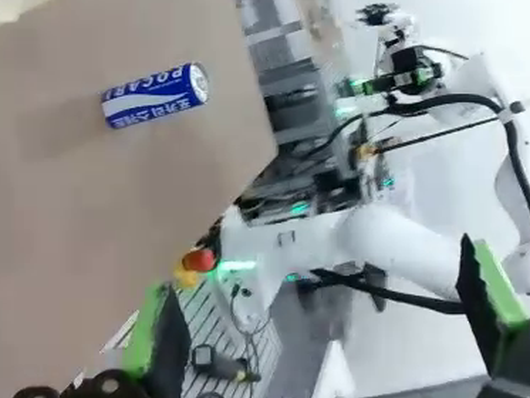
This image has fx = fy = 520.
Query: With 12 o'clock as straight ahead, which is closer to the direction of the blue can at (171, 91) for a viewer at the camera looking where it looks: 9 o'clock or 3 o'clock?
a) 9 o'clock b) 3 o'clock
Result: a)
Query: In a left-right mirrored copy of this photo, which side shows the blue can at (171, 91), left or right?
a) left b) right
Result: b)
